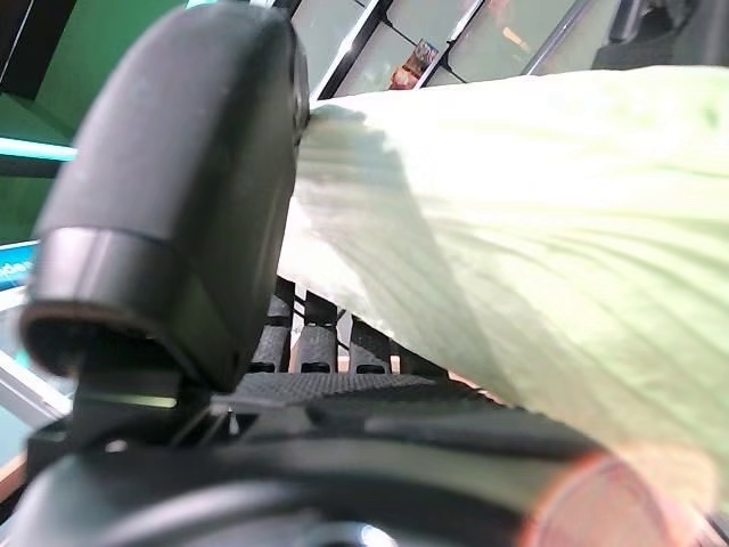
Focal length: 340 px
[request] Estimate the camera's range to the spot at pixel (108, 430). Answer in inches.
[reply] It's about 1.8 in away.
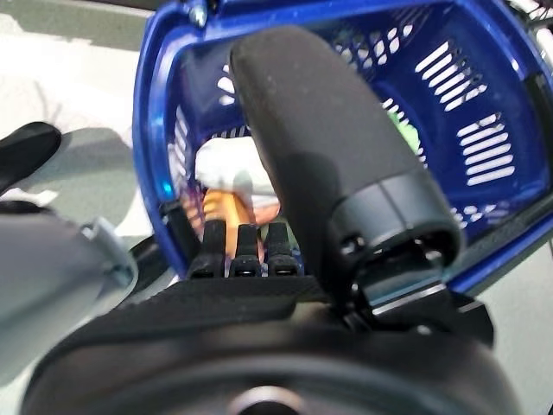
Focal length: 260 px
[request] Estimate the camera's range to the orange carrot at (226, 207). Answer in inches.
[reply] It's about 13.8 in away.
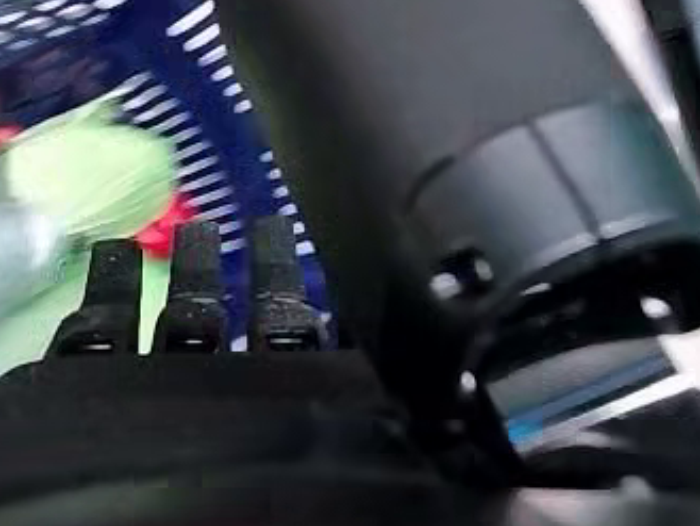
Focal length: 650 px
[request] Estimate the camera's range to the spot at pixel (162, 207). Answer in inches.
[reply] It's about 19.0 in away.
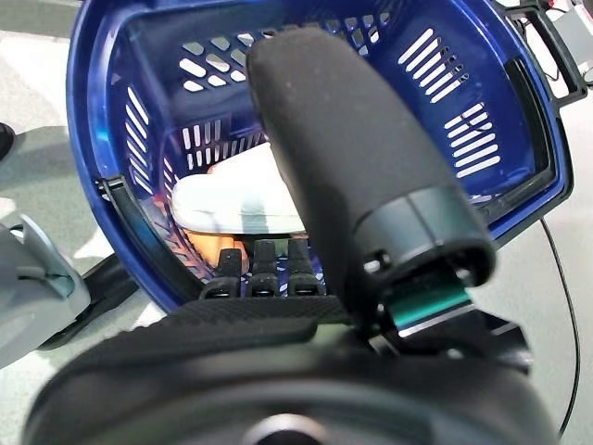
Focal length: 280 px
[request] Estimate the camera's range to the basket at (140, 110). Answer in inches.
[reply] It's about 10.5 in away.
